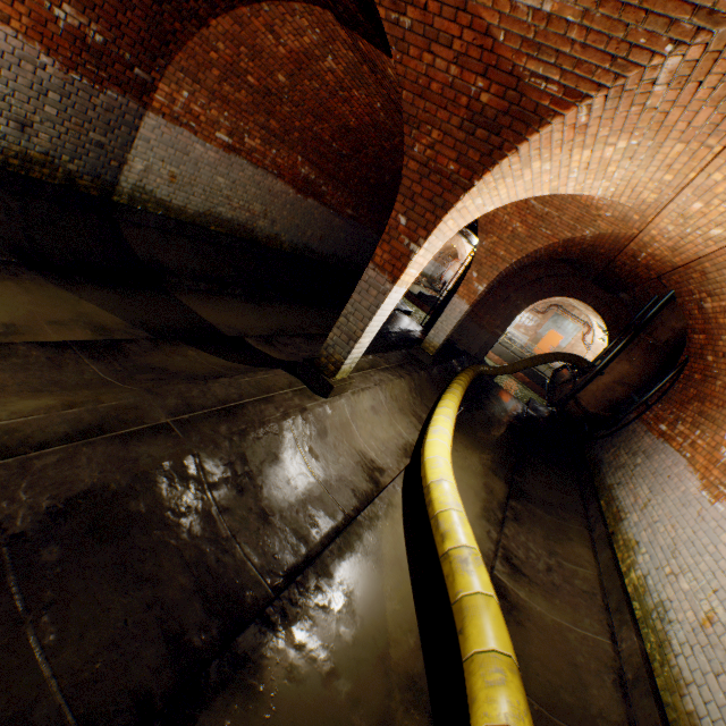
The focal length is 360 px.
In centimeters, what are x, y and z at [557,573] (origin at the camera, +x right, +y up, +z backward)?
(271, -293, -505)

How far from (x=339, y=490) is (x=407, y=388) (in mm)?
3729

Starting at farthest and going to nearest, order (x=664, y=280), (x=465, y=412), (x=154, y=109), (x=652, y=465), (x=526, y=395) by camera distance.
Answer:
(x=526, y=395), (x=465, y=412), (x=664, y=280), (x=652, y=465), (x=154, y=109)

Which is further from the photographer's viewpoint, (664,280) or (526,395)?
(526,395)

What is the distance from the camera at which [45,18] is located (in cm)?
438

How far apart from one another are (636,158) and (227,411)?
16.1 ft

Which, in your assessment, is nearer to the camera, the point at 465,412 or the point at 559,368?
the point at 465,412

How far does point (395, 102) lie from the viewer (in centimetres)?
694

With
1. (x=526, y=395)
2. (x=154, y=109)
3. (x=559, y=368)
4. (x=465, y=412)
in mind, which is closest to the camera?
(x=154, y=109)

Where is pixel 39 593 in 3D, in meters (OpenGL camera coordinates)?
(-1.77, -1.26, -1.99)

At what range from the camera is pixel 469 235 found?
20.6 metres

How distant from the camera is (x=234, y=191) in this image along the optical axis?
786cm

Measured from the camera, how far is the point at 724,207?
3.66 metres

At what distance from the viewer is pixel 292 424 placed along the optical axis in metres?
4.21

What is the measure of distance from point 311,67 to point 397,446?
6827 millimetres

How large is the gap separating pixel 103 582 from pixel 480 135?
15.3 ft

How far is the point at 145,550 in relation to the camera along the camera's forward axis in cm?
247

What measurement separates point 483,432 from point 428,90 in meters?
7.39

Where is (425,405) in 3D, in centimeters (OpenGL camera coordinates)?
(136, -92, -786)

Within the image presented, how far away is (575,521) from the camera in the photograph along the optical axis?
21.4 feet

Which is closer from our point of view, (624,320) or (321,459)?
(321,459)

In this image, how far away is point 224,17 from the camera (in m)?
5.34

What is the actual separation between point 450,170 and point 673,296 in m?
6.43
